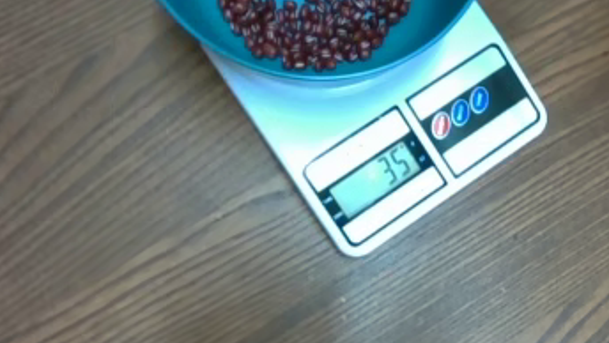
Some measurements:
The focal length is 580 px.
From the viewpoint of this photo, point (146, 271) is 34 cm away.
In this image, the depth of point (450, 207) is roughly 34 cm.
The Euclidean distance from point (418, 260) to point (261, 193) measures 10 cm.
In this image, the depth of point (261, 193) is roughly 35 cm.
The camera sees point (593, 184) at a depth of 34 cm.
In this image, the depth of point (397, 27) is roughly 32 cm.
